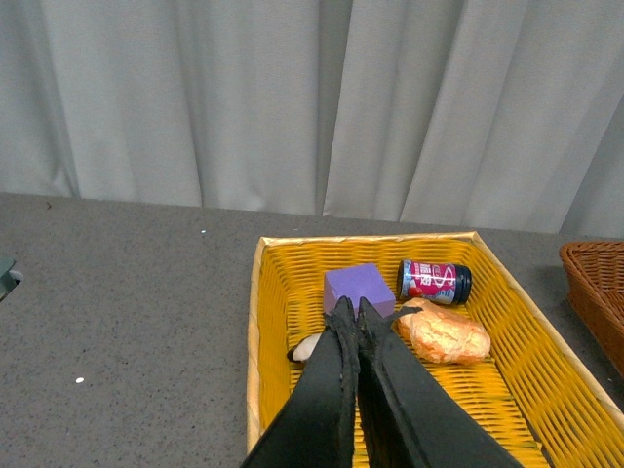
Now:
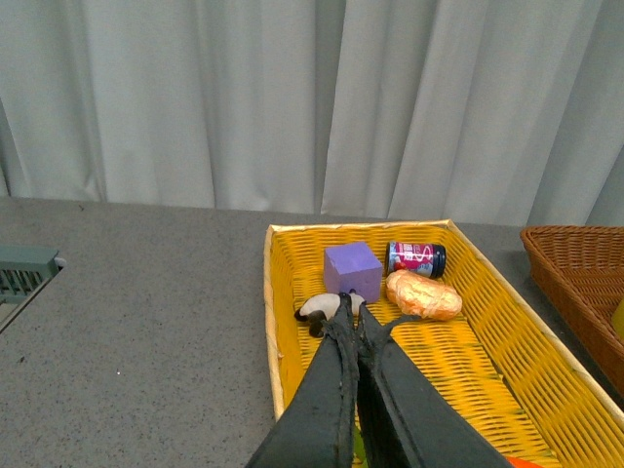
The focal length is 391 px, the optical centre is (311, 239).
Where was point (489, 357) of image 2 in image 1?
[524, 416]
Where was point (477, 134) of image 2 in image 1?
[510, 127]
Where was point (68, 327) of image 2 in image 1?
[14, 366]
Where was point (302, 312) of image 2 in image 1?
[296, 356]
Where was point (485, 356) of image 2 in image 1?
[518, 414]
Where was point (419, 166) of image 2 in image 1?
[440, 164]
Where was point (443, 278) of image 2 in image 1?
[466, 305]
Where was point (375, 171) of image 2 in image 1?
[388, 168]
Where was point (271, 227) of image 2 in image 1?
[262, 240]
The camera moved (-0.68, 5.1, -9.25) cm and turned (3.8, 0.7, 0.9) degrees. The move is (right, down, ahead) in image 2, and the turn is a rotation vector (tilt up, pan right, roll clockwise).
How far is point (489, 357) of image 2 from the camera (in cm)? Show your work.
Match in image 1: (524, 416)
Lens distortion: small
With the camera's turn undone = (524, 416) rotated by (-3.8, -0.7, -0.9) degrees = (528, 443)
Shift in y = 443 - 357 = 86 px
Pixels from centre = 443 - 239 = 204 px
Depth = (focal length · move down - pixels from centre · move ahead) / shift = (391 · 5.1 - 204 · (-9.25)) / 86 = (1994.1 - (-1887)) / 86 = 3881.1 / 86 = 45.1 cm
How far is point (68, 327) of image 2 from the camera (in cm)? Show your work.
Match in image 1: (14, 366)
Lens distortion: small
With the camera's turn undone = (14, 366) rotated by (-3.8, -0.7, -0.9) degrees = (1, 402)
Shift in y = 402 - 327 = 75 px
Pixels from centre = 402 - 239 = 163 px
Depth = (focal length · move down - pixels from centre · move ahead) / shift = (391 · 5.1 - 163 · (-9.25)) / 75 = (1994.1 - (-1507.75)) / 75 = 3501.85 / 75 = 46.7 cm
